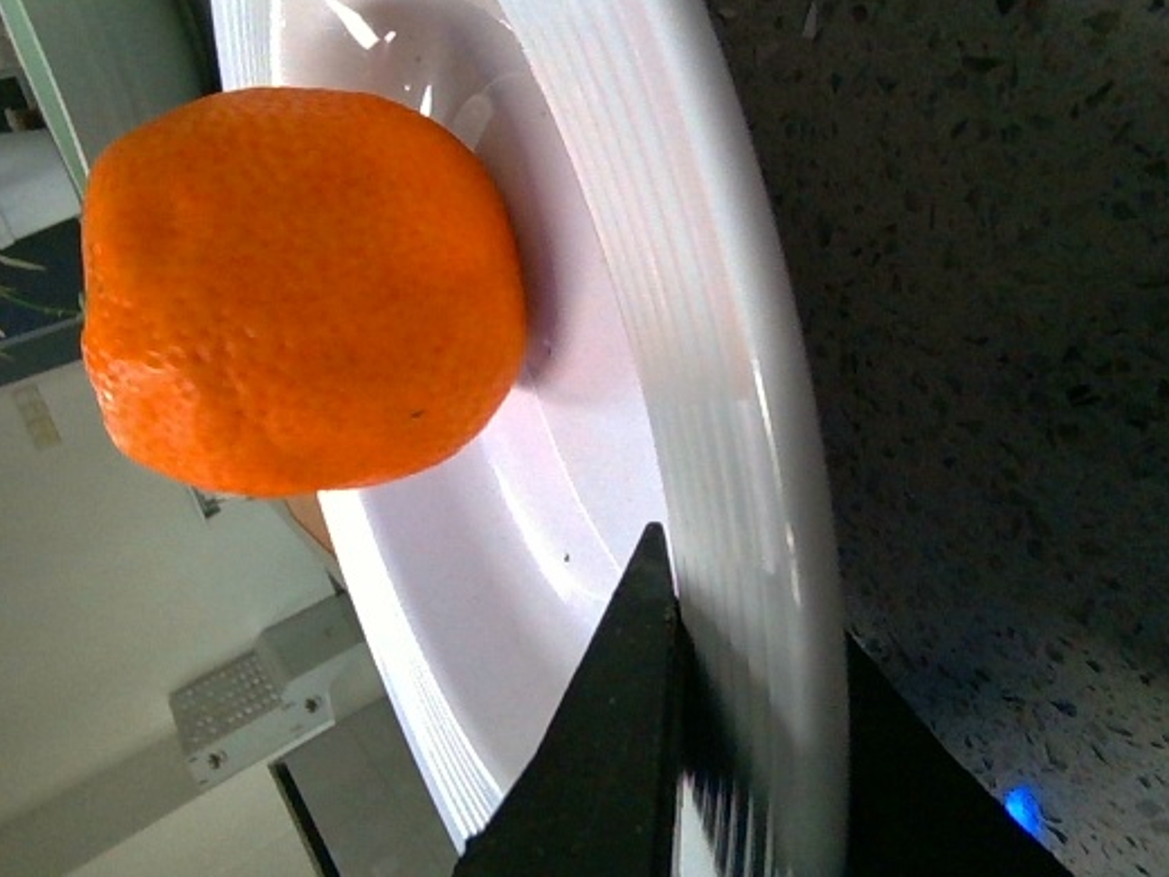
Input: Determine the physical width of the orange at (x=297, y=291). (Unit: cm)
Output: 6.5 centimetres.
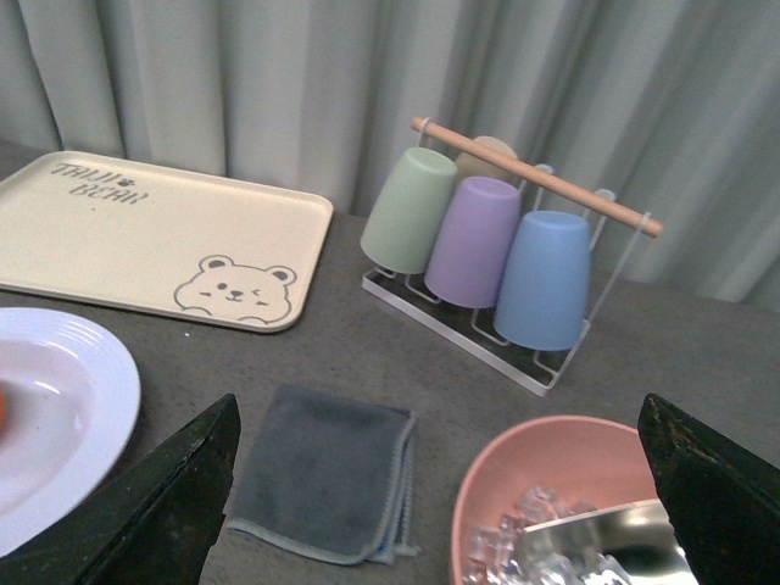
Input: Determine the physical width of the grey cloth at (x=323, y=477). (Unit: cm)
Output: 12.7 centimetres.
